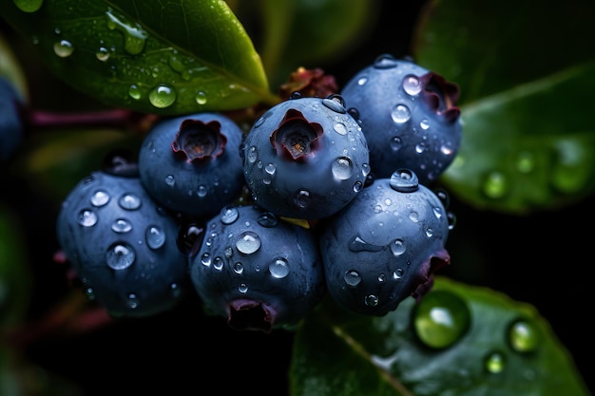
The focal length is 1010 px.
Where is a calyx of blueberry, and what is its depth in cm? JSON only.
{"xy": [199, 141], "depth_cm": 10.7}
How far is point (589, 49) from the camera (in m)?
0.144
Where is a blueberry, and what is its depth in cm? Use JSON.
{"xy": [385, 245], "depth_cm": 10.1}
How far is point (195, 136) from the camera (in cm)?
10.7
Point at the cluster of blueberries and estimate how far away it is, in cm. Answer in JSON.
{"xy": [277, 205], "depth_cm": 10.1}
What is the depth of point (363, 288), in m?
0.102
